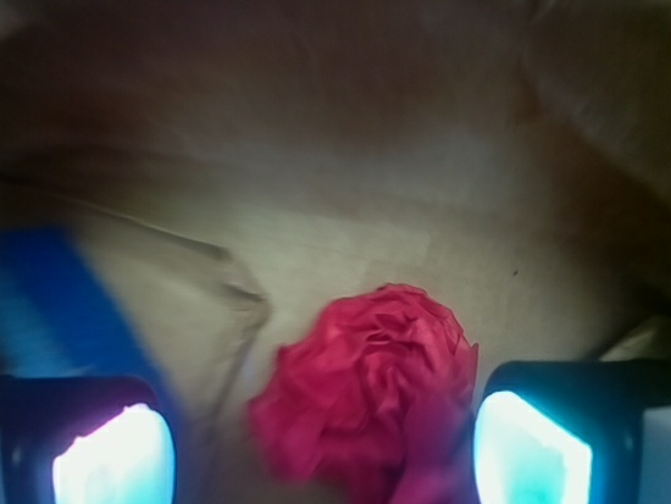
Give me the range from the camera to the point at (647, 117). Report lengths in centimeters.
8.4 cm
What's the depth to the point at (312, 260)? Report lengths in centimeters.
12.6 cm
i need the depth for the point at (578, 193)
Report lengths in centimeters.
12.2 cm
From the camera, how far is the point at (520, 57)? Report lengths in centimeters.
8.9 cm
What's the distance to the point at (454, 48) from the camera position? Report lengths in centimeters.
9.1 cm
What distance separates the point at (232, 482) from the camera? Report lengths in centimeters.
10.8 cm
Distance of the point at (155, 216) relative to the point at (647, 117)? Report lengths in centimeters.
12.6 cm
